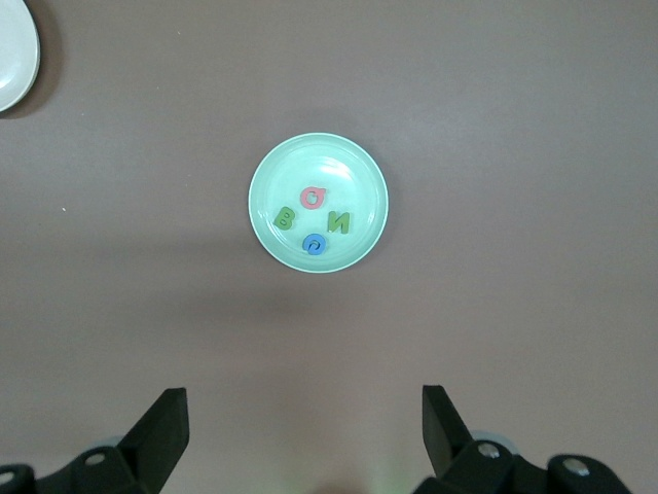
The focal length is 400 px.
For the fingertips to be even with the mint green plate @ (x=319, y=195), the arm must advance 430 millimetres.
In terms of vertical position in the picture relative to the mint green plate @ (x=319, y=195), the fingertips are further down.
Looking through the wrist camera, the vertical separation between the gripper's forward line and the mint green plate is 89 millimetres up.
